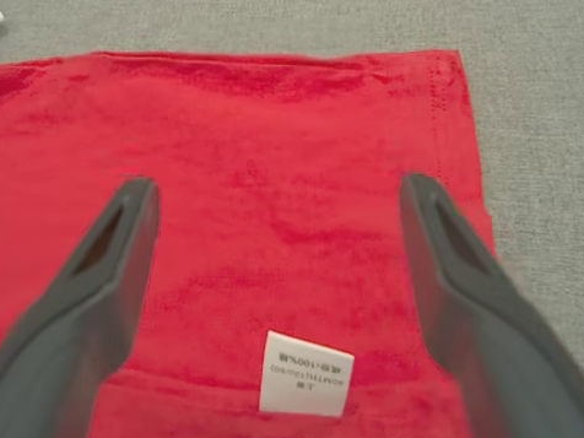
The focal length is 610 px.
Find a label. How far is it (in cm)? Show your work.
Pixel: (307, 374)
Edge pixels: (263, 371), (350, 380)
Size in the image = sqrt((350 - 263)**2 + (380 - 371)**2) = 87 px
Physical size ~ 2.5 cm
Depth = focal length * physical size / size in the image = 610 * 2.5 / 87 = 17.5 cm
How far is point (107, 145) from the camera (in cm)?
28.0
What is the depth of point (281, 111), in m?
0.278
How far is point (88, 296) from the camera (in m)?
0.080
